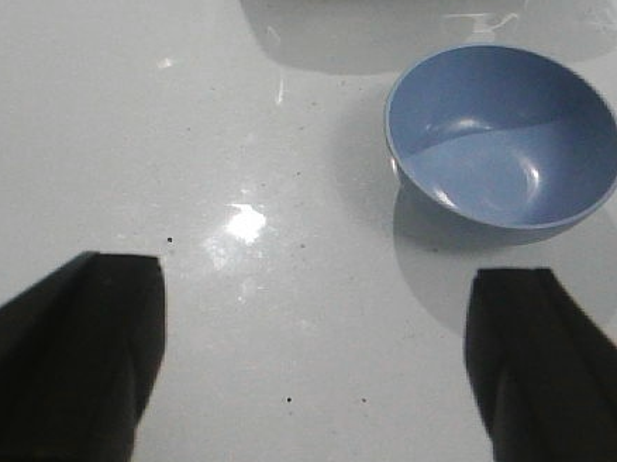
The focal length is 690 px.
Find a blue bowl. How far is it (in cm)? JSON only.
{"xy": [496, 130], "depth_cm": 45.3}
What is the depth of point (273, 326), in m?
0.376
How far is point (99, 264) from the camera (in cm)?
10.8
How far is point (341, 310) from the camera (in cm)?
38.3
